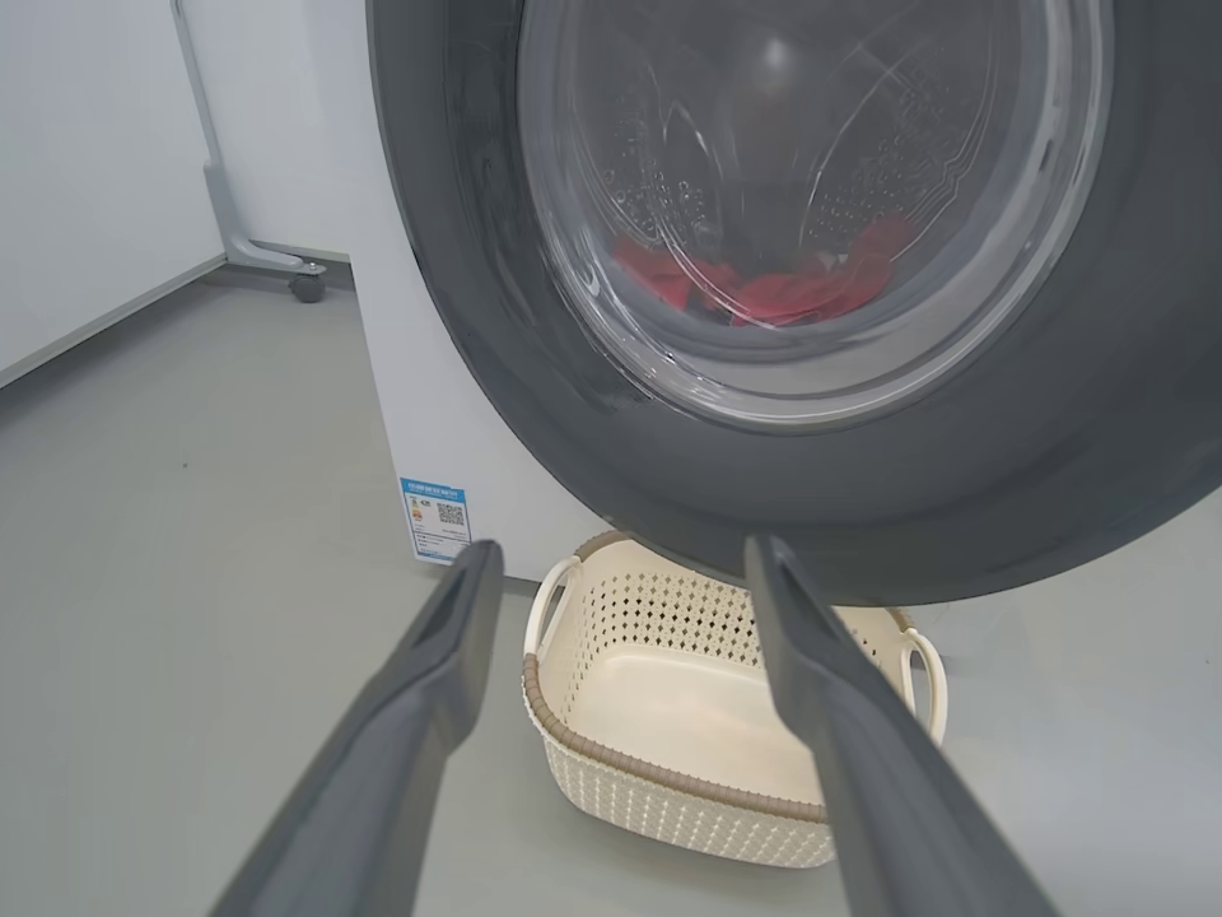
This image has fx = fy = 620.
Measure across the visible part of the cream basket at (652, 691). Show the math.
Actual span ≈ 25.8 cm
Edge pixels: (593, 539), (717, 854)
Span in pixels = √((717 − 593)² + (854 − 539)²) = 339 px
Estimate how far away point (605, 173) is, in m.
0.434
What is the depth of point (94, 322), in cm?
88.1
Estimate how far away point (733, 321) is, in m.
0.467
